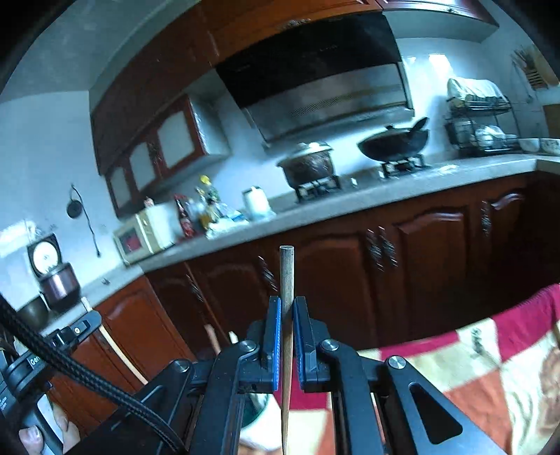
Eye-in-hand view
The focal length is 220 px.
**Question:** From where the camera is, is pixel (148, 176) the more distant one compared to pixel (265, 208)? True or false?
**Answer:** true

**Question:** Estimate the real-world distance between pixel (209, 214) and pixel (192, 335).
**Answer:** Somewhere around 72 centimetres.

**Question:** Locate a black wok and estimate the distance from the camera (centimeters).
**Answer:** (396, 144), 66 centimetres

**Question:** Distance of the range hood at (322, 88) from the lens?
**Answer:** The range hood at (322, 88) sits about 85 centimetres away.

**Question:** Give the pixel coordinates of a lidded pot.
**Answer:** (308, 165)

